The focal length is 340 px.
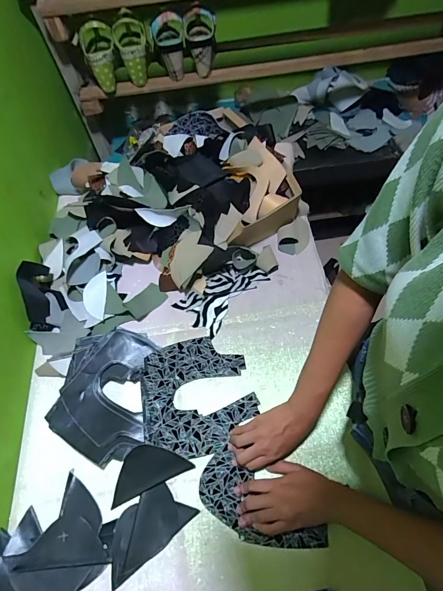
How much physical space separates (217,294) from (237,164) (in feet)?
0.952

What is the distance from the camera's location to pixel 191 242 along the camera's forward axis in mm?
687

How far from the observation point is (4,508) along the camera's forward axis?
532 mm

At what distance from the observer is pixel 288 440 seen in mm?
510

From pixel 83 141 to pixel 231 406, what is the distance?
1131 millimetres

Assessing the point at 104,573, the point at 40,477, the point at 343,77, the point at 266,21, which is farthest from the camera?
the point at 343,77

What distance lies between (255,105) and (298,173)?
30.3 centimetres

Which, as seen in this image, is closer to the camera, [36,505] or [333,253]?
[36,505]

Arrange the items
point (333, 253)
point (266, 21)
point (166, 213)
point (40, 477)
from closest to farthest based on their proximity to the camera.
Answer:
1. point (40, 477)
2. point (166, 213)
3. point (266, 21)
4. point (333, 253)

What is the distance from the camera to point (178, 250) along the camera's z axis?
689 mm

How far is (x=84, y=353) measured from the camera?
626 mm

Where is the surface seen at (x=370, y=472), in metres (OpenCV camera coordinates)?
(0.234, 0.278, 0.529)

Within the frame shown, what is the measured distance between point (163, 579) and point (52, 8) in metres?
1.133

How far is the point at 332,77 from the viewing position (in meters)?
1.160

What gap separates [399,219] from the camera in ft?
1.018

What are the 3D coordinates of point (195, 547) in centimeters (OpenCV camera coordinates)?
(-3.8, 37.5, 50.2)

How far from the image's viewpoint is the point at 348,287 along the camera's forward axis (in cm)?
42.7

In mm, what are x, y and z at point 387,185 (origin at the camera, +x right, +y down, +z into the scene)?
(153, -101, 310)

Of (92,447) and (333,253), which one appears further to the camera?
(333,253)

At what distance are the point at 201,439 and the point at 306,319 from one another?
0.303 meters

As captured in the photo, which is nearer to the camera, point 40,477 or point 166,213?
point 40,477

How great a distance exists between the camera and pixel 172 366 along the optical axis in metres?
0.626

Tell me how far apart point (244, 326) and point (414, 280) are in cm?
43.5
